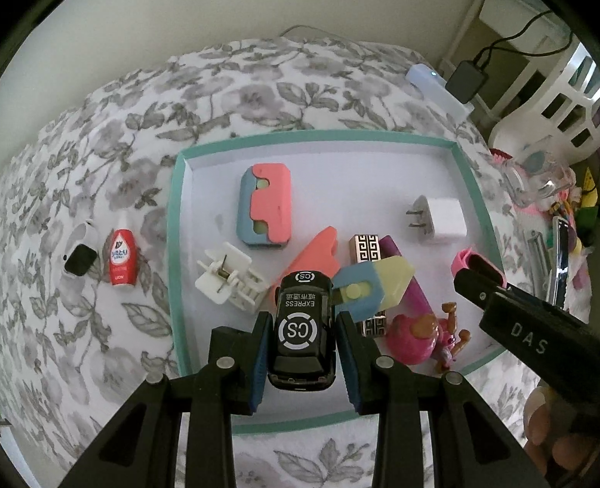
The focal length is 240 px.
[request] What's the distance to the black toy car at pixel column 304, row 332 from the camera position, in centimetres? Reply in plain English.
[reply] I'd say 9.9 centimetres.
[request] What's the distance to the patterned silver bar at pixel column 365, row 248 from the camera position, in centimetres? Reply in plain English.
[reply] I'd say 17.9 centimetres.
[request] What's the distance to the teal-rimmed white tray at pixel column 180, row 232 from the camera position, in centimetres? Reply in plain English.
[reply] I'd say 17.8 centimetres.
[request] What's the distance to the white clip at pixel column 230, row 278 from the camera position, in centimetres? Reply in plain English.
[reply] I'd say 13.9 centimetres.
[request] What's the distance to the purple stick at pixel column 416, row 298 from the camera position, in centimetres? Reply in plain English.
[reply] I'd say 17.0 centimetres.
